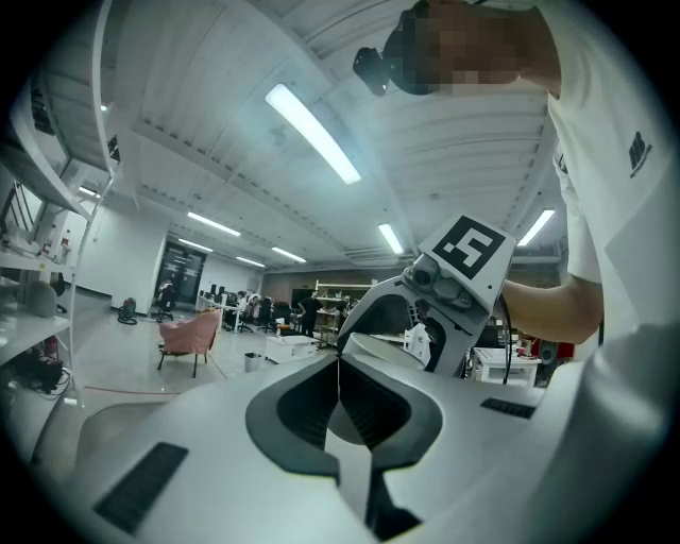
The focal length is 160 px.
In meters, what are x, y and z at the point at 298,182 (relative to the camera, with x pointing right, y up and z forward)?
(-0.633, 1.451, 2.277)

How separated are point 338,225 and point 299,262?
8.257 feet

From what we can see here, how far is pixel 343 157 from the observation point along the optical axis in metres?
1.372

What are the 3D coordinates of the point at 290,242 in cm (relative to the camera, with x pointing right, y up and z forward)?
(-148.5, 99.8, 482.6)

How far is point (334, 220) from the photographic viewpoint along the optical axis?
10.827 feet

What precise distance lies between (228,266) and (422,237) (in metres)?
6.019

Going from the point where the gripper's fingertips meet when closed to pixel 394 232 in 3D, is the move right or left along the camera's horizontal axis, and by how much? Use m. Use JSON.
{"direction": "right", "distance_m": 0.983}

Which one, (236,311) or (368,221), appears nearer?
(368,221)

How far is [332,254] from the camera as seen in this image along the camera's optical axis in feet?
16.815

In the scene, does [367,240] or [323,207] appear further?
[367,240]

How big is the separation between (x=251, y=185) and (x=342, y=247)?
2804mm

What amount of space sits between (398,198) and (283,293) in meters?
4.699

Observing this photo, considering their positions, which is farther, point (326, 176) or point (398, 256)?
point (398, 256)

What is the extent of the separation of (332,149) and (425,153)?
1.114 metres

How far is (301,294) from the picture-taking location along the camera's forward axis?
525.1 centimetres

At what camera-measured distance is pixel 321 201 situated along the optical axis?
2.715 m

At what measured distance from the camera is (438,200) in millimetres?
2197

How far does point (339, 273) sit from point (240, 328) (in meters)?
3.731

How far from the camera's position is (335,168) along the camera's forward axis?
4.948 feet

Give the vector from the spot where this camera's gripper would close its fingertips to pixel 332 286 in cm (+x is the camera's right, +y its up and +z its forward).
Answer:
(-21.5, -30.4, 491.5)

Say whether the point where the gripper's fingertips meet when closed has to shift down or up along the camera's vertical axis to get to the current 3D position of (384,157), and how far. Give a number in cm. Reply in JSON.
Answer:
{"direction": "up", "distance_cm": 148.4}

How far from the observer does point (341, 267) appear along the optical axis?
5.162m

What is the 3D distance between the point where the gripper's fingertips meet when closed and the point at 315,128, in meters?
1.634

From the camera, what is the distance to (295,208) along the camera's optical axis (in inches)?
118.52

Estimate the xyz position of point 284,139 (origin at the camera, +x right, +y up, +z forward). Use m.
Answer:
(-0.505, 1.261, 1.199)

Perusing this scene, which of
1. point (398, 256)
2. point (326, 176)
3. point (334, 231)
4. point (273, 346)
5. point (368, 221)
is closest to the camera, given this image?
point (326, 176)

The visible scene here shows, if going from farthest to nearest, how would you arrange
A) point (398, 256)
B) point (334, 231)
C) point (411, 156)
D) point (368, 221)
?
1. point (398, 256)
2. point (334, 231)
3. point (368, 221)
4. point (411, 156)
